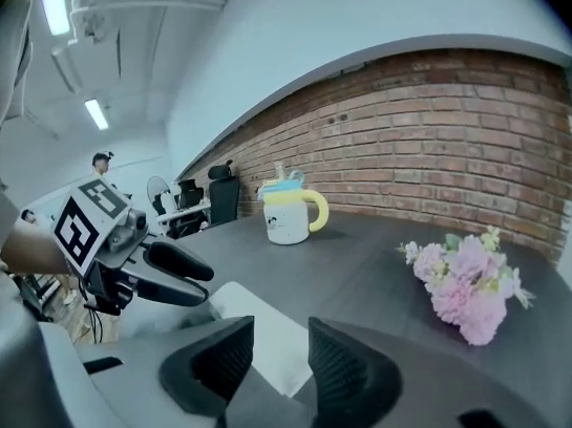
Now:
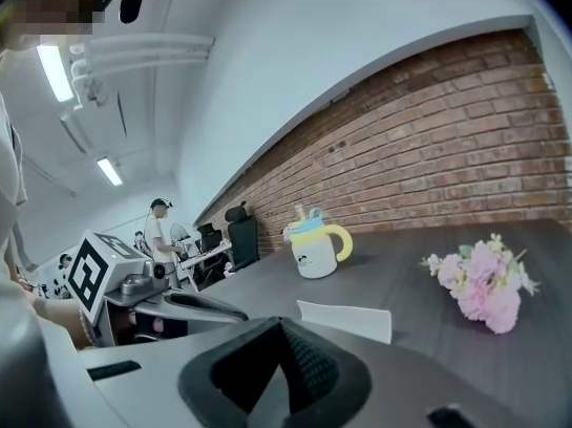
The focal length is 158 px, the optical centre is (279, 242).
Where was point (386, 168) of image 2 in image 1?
[383, 152]
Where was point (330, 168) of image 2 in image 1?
[325, 140]
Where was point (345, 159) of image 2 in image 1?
[343, 134]
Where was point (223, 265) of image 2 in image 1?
[198, 224]
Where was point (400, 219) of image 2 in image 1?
[385, 207]
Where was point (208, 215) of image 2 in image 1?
[192, 171]
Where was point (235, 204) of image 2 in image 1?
[221, 162]
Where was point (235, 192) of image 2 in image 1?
[223, 149]
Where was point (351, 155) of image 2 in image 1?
[350, 131]
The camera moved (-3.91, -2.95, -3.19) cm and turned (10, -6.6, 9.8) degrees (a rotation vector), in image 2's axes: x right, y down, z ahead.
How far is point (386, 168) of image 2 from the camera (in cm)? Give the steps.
Match in image 1: (383, 152)
Lens distortion: too large to triangulate
Estimated depth ≈ 60.5 cm
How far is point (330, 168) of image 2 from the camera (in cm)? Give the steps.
Match in image 1: (325, 140)
Lens distortion: too large to triangulate
Estimated depth ≈ 82.5 cm
